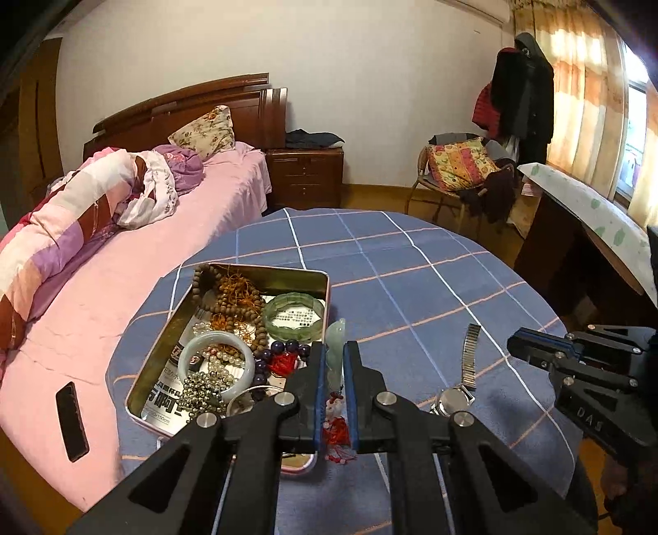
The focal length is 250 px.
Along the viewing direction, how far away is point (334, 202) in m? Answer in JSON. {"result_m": 1.80}
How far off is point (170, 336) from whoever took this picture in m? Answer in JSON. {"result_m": 0.21}
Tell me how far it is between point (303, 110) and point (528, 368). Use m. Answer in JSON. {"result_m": 2.11}
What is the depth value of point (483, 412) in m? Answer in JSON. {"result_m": 0.19}
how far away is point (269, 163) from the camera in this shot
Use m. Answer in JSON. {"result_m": 1.57}
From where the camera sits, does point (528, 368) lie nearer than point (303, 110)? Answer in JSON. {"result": true}
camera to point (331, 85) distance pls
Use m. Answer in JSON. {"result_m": 1.53}
